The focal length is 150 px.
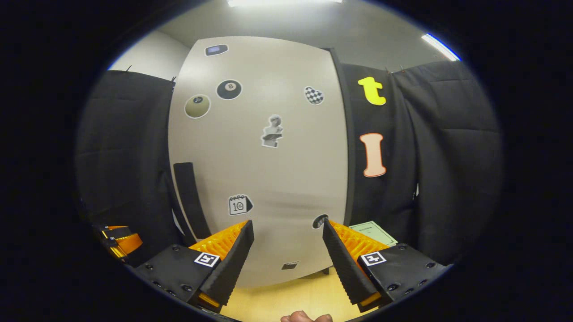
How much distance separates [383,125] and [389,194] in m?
0.463

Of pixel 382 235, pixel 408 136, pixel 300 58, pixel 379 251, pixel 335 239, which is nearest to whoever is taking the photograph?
pixel 379 251

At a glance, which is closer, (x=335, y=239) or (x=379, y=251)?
(x=379, y=251)

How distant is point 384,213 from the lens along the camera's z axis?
679mm

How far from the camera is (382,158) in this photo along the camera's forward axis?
69.1 cm

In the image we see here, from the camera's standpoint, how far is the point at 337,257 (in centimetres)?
8.3

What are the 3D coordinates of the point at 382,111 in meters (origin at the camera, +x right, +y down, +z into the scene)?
(0.579, -0.366, 0.675)

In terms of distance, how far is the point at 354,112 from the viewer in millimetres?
673

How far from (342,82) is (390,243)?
600mm

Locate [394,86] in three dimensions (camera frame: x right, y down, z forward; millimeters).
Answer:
(738, -614, 626)

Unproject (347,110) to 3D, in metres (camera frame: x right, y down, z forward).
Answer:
(0.120, -0.122, 0.250)

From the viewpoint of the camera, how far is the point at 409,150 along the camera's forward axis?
0.610 m

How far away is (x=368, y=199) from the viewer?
0.701 metres

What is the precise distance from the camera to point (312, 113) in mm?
246

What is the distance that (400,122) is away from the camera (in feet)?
2.085

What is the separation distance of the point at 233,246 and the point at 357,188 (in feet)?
2.445

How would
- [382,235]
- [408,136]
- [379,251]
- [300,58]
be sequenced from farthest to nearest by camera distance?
[408,136] → [382,235] → [300,58] → [379,251]

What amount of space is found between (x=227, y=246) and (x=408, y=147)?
94.4 cm

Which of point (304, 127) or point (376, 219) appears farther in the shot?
point (376, 219)

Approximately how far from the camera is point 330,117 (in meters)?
0.253

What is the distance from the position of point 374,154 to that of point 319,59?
0.650m

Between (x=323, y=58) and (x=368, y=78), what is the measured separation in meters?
0.724

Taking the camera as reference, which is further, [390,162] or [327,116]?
[390,162]
